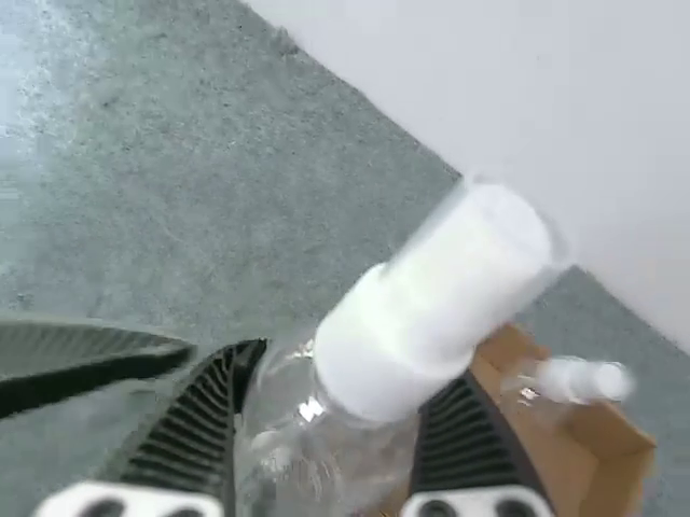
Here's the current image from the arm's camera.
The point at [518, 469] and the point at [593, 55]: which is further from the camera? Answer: the point at [593, 55]
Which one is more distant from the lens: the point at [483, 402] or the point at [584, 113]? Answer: the point at [584, 113]
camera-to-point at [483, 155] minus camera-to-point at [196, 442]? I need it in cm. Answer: about 38.3 centimetres
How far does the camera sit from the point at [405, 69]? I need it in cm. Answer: about 46.8 centimetres
